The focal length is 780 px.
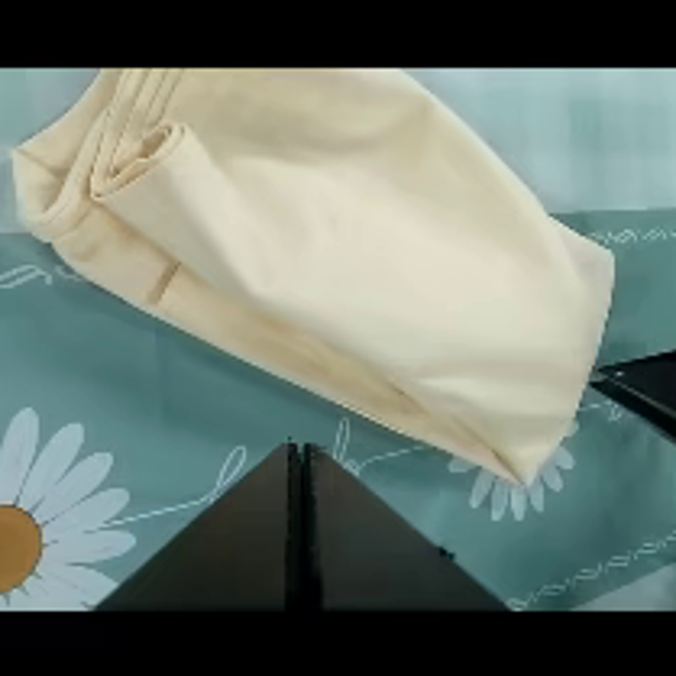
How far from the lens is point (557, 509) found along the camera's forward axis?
509 mm

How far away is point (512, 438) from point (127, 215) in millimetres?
245

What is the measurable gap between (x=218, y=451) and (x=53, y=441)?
0.256ft

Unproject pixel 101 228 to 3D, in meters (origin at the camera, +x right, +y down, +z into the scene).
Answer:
(-0.104, -0.049, 0.341)

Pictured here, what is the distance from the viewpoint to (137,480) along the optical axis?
0.347 metres

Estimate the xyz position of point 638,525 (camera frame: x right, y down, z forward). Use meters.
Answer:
(0.214, 0.134, 0.558)

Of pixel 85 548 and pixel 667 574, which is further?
pixel 667 574

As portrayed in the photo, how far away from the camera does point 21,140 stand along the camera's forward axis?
0.324 meters

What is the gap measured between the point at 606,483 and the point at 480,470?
0.121 metres

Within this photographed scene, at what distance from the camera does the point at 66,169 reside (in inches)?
13.14

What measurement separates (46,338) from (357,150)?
0.177m

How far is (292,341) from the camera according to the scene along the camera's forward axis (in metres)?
0.389

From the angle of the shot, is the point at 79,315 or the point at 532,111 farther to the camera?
the point at 532,111

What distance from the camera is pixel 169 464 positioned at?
1.168ft

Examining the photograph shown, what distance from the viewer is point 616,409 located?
54.5 cm

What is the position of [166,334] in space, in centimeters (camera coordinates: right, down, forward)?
(-7.9, -0.2, 35.8)

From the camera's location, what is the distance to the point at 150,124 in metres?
0.352

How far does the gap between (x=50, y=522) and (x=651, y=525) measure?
429 millimetres

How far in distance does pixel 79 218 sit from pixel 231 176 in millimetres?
72

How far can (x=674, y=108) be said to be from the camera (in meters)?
0.593

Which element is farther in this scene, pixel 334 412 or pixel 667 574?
pixel 667 574
